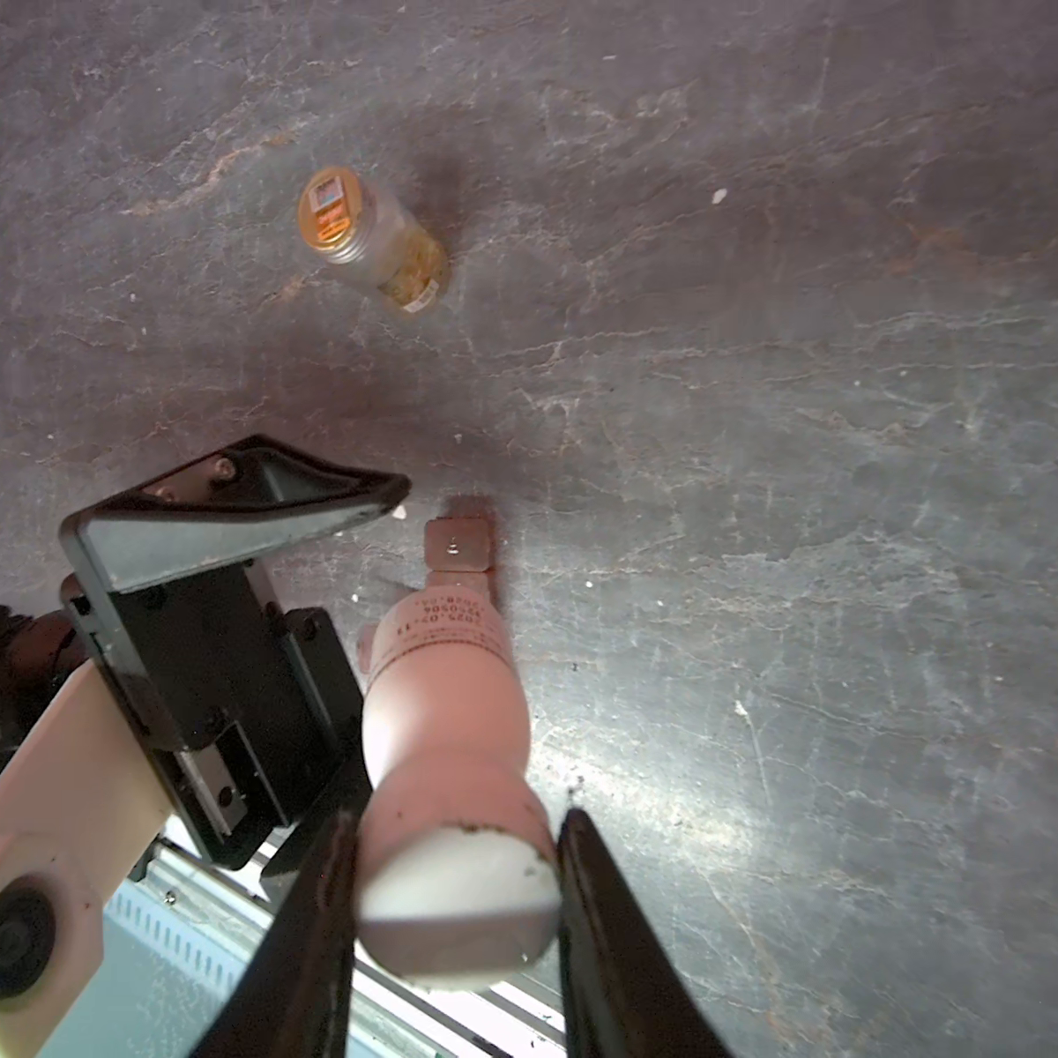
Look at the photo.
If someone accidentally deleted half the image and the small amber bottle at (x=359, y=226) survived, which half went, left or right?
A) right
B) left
A
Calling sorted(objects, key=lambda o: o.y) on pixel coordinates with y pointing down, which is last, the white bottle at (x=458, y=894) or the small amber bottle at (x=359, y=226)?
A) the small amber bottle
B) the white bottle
B
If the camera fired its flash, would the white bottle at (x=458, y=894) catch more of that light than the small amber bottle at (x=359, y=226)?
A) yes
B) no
A
